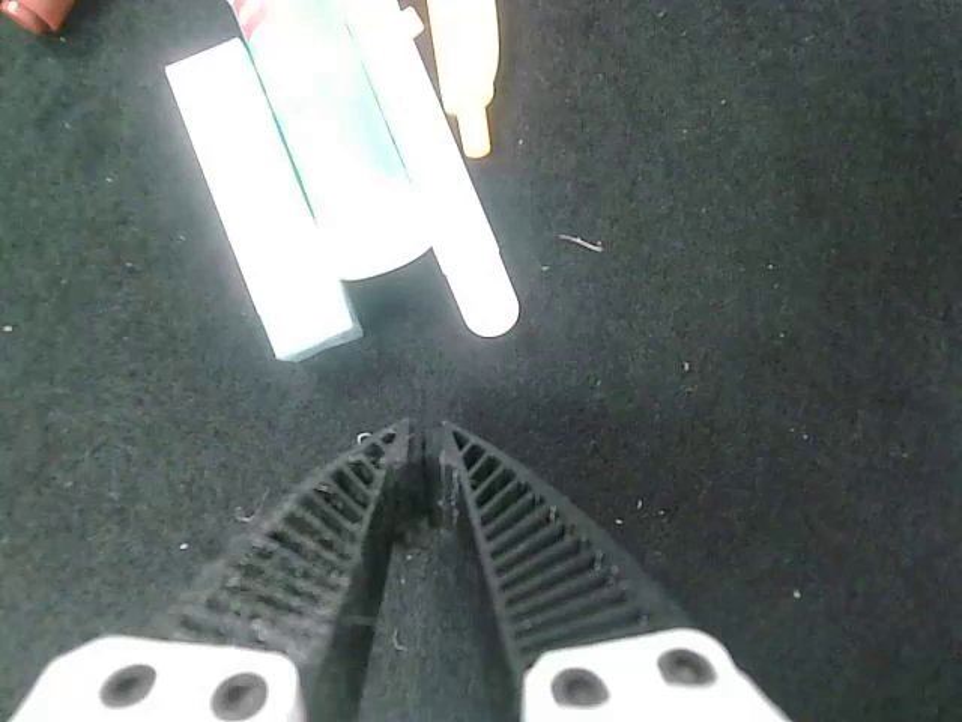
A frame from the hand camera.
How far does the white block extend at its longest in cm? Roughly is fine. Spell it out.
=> seven centimetres
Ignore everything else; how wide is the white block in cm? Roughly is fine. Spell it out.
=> two centimetres
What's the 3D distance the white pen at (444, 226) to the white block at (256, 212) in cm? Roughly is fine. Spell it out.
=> four centimetres
